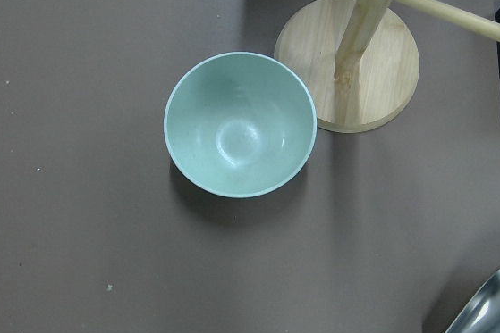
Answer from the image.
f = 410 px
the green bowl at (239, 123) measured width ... 13.4 centimetres
